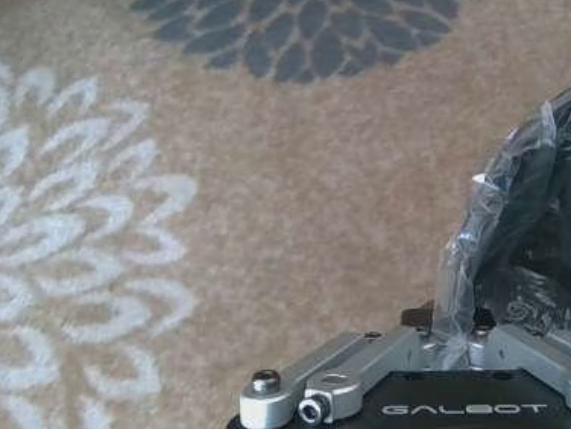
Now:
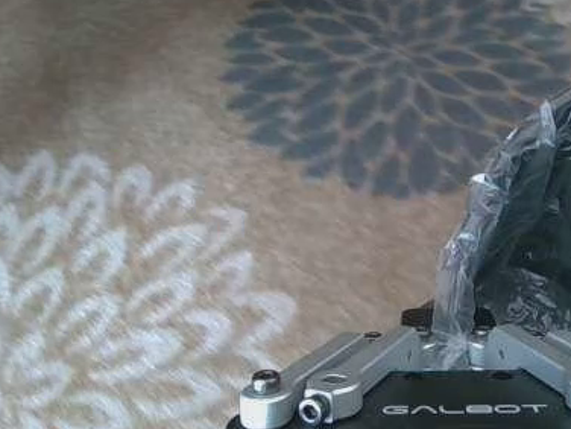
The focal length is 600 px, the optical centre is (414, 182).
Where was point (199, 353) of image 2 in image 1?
[100, 234]
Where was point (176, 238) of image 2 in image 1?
[78, 131]
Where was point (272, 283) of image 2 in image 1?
[174, 167]
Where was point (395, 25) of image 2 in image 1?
out of view
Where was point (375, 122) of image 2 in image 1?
[281, 14]
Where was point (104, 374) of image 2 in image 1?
[6, 258]
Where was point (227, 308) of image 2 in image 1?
[128, 192]
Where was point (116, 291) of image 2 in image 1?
[18, 183]
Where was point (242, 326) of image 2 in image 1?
[143, 207]
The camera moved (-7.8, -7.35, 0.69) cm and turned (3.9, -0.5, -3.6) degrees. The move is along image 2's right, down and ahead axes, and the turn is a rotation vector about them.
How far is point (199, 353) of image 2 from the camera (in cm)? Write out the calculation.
Same point in image 1: (100, 234)
Lens distortion: small
Without the rotation = (100, 234) rotated by (-3.9, 0.5, 3.6) degrees = (101, 255)
Disparity in x = 101 − 199 = -98 px
Pixels from centre = 101 − 414 = -313 px
Depth = (focal length × move right − pixels from centre × move ahead) ÷ disparity = (600 × (-7.8) − (-313) × 0.69) ÷ (-98) = (-4680 − (-215.97)) ÷ (-98) = -4464.03 ÷ (-98) = 45.6 cm
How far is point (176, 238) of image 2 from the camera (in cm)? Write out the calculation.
Same point in image 1: (78, 131)
Lens distortion: small
Without the rotation = (78, 131) rotated by (-3.9, 0.5, 3.6) degrees = (89, 151)
Disparity in x = 89 − 176 = -87 px
Pixels from centre = 89 − 414 = -325 px
Depth = (focal length × move right − pixels from centre × move ahead) ÷ disparity = (600 × (-7.8) − (-325) × 0.69) ÷ (-87) = (-4680 − (-224.25)) ÷ (-87) = -4455.75 ÷ (-87) = 51.2 cm
